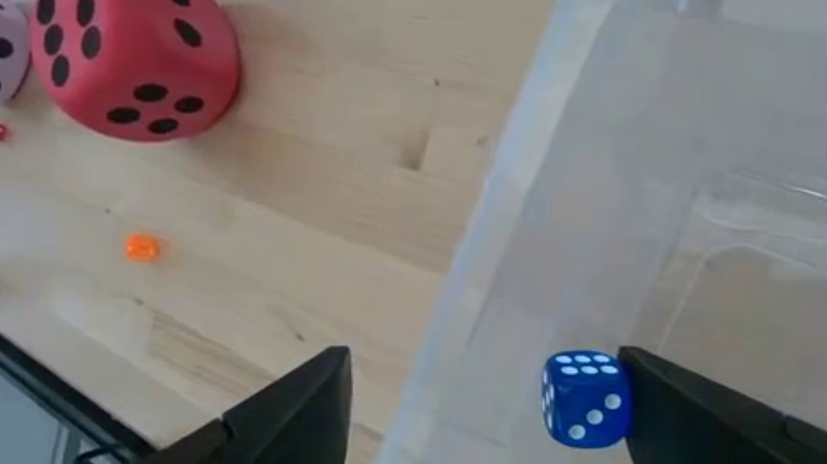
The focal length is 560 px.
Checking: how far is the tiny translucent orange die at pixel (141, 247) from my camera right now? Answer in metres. 0.38m.
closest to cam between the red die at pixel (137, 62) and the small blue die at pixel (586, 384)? The small blue die.
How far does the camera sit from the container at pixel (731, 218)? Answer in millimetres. 224mm.
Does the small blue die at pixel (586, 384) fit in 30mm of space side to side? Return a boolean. True
